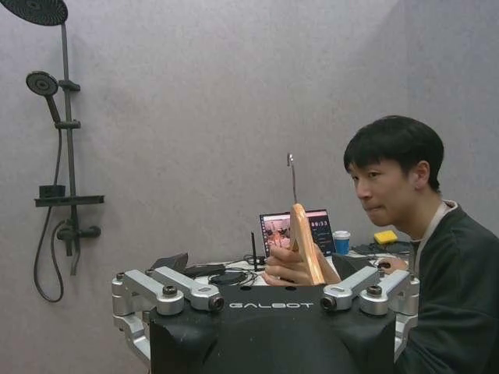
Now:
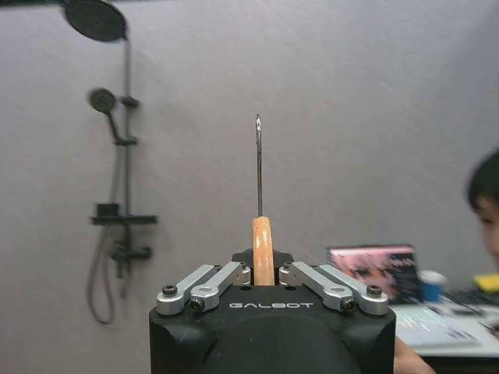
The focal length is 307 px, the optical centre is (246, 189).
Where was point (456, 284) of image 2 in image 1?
[359, 239]
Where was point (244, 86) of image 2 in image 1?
[183, 75]
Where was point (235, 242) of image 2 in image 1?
[179, 219]
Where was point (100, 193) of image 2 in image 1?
[42, 176]
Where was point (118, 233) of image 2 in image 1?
[64, 214]
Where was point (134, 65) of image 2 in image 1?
[72, 49]
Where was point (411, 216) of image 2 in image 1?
[327, 188]
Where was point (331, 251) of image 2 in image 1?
[263, 218]
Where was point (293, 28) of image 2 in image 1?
[226, 23]
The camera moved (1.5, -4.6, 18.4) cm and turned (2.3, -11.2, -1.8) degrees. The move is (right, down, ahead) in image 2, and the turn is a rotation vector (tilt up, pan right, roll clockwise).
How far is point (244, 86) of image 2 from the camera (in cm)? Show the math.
In image 1: (183, 75)
Lens distortion: small
Without the rotation = (183, 75) rotated by (-2.3, 11.2, 1.8) degrees = (248, 90)
Disparity in x = 248 - 244 = 4 px, too small to triangulate
Depth by eye: about 145.0 cm
